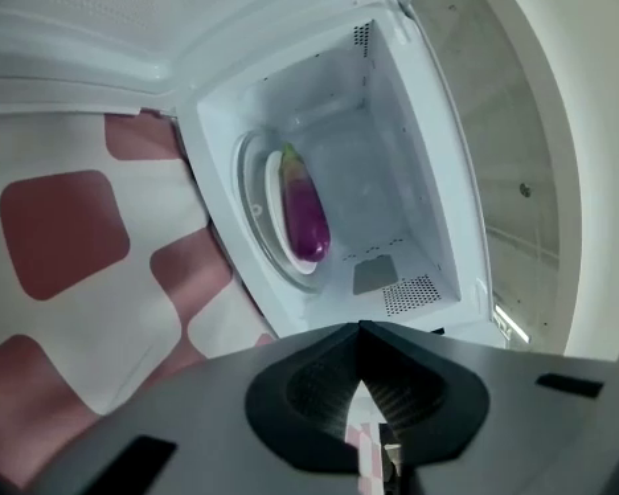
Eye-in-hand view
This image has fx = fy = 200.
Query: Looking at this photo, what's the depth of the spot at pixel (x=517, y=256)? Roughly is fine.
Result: 215 cm
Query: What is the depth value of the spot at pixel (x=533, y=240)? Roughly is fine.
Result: 170 cm
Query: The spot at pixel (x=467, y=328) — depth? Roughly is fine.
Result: 17 cm
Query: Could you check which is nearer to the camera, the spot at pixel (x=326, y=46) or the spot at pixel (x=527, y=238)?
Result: the spot at pixel (x=326, y=46)
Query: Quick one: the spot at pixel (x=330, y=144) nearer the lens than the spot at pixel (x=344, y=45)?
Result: nope
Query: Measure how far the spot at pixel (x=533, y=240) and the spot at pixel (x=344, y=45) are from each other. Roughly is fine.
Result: 340 cm
